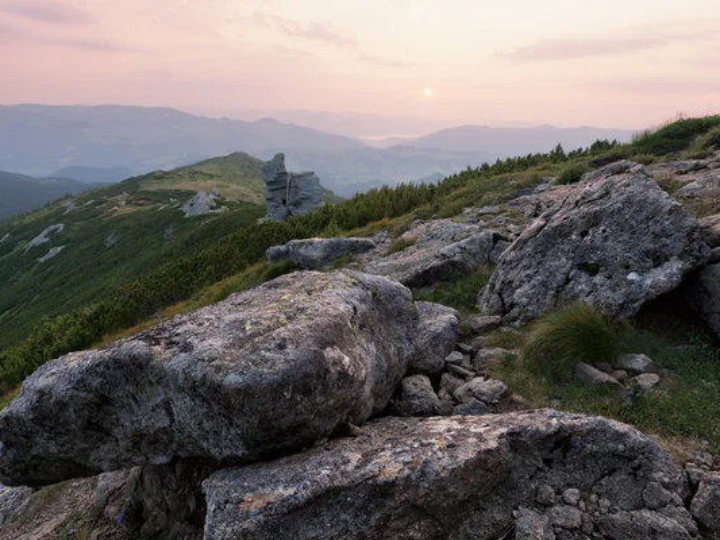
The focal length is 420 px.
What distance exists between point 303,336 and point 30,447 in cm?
474

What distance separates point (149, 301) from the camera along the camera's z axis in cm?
2991

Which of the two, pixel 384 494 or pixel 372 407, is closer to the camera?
pixel 384 494

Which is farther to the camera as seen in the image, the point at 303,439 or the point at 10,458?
the point at 10,458

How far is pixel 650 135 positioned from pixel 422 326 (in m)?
22.3

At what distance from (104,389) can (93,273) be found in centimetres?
8589

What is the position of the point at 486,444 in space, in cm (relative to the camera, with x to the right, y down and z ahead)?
(148, 204, 494)

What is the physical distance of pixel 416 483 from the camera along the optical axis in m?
4.61

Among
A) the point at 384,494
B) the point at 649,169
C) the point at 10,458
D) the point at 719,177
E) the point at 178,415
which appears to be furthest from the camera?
the point at 649,169

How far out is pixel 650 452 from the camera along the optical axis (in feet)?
15.8

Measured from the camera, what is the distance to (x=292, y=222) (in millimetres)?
33269

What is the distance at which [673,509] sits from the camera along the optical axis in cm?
448

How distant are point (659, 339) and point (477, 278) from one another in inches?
189

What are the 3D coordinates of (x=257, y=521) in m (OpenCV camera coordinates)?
(-1.06, 2.61, 4.38)

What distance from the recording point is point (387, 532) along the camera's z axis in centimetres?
448

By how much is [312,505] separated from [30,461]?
16.3ft

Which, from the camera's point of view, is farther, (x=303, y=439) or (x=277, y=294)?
(x=277, y=294)

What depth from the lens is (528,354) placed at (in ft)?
24.5

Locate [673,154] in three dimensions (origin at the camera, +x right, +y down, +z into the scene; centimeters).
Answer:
(1402, -517, 1909)

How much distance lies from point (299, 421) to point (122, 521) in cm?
415

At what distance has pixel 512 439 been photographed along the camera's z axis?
5.09 metres

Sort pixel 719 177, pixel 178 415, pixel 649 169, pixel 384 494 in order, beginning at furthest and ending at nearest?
pixel 649 169
pixel 719 177
pixel 178 415
pixel 384 494

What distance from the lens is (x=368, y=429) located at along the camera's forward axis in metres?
5.90
